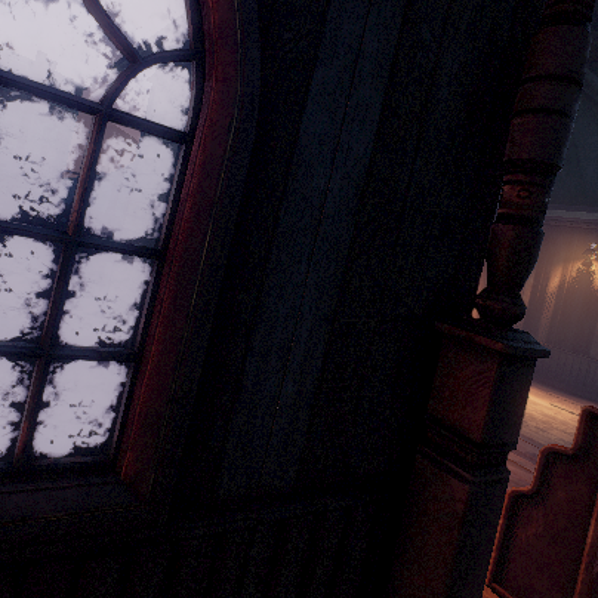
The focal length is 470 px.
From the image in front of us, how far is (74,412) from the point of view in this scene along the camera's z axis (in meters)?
6.12

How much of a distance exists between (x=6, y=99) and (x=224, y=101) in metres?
39.0

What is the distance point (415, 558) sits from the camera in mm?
2261

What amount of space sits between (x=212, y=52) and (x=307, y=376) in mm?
1234

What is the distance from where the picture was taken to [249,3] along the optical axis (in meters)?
1.34

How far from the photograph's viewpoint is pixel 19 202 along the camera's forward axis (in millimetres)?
8185

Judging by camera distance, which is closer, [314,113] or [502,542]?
[314,113]

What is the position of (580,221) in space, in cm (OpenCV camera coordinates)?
(666, -191, 1137)

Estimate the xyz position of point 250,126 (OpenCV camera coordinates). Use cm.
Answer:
(-15, -55, 144)

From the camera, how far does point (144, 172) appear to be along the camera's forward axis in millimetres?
6673

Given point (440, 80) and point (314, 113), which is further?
point (440, 80)

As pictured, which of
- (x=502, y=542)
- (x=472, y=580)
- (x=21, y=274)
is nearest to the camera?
(x=472, y=580)

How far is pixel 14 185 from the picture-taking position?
381 inches

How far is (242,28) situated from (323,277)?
94 cm

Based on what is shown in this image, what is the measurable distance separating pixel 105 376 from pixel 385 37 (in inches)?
258

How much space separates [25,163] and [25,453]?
39568mm

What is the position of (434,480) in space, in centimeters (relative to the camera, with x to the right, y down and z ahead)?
(58, 77, 221)

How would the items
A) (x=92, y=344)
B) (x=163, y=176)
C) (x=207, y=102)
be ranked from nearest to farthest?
(x=207, y=102)
(x=163, y=176)
(x=92, y=344)

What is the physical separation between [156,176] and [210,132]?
5.30 m

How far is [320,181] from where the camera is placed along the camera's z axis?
1.75m

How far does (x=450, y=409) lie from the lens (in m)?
2.18

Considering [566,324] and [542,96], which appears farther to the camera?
[566,324]

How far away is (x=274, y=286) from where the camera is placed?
1.74m
